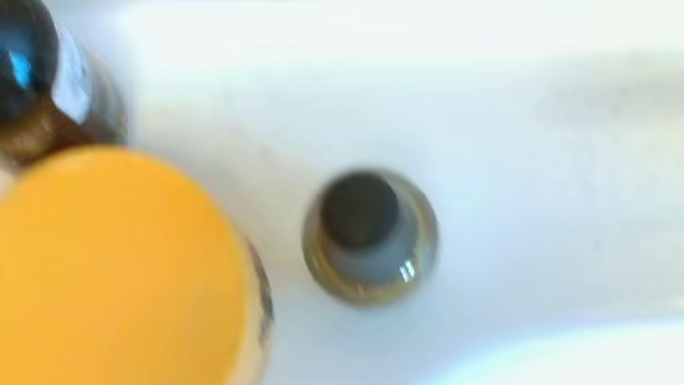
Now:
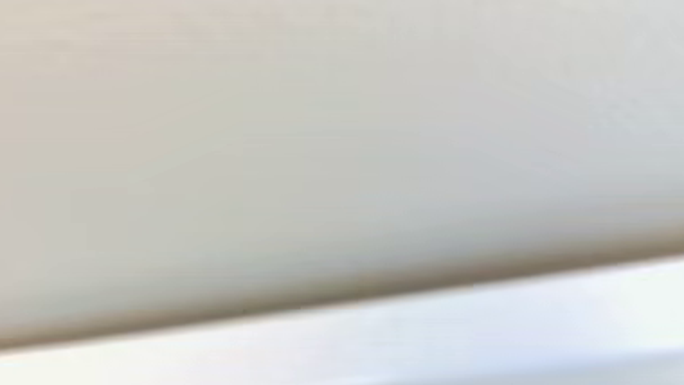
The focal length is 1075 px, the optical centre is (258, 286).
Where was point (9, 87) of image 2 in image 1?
out of view
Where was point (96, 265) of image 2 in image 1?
out of view
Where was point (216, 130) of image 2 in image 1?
out of view
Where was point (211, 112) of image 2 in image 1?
out of view
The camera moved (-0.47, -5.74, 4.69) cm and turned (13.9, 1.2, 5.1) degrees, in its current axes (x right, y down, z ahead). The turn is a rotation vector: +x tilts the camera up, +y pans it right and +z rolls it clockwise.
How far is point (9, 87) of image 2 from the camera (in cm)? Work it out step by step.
Same point in image 1: out of view, so can't triangulate
Depth ≈ 15.2 cm
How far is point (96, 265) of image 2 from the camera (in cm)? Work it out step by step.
Same point in image 1: out of view, so can't triangulate
Depth ≈ 20.0 cm
